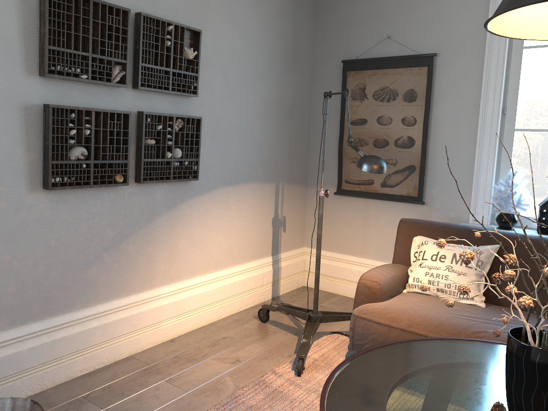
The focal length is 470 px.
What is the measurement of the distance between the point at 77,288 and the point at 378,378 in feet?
5.53

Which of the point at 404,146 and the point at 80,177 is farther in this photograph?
the point at 404,146

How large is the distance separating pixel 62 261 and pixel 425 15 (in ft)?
9.97

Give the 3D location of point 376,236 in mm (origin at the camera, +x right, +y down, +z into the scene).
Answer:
(855, 283, 3961)

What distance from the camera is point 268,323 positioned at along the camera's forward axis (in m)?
3.44

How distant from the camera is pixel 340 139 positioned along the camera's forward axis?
405 cm

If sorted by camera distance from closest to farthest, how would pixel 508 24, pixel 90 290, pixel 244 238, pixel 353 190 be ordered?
pixel 508 24, pixel 90 290, pixel 244 238, pixel 353 190

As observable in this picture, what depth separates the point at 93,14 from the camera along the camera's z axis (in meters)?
2.44

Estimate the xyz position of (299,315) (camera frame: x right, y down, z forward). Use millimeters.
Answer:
(172, 750, 3147)

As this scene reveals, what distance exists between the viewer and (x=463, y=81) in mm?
3460

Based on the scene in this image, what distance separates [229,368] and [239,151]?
5.09 feet

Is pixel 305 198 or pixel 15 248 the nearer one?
pixel 15 248

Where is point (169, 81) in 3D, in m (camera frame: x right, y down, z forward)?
(-0.63, -0.73, 2.84)

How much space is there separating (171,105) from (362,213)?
1887 mm

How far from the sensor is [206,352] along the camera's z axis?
293 cm

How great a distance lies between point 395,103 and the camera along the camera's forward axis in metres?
3.73

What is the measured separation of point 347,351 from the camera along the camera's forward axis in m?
2.93

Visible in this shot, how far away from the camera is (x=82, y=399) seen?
7.72 feet

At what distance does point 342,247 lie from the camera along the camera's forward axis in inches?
164

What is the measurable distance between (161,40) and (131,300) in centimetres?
155

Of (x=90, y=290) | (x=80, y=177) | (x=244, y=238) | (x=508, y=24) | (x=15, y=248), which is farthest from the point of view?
(x=244, y=238)

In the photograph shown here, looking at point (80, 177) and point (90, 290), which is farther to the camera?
point (90, 290)

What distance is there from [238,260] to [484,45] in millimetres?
2365
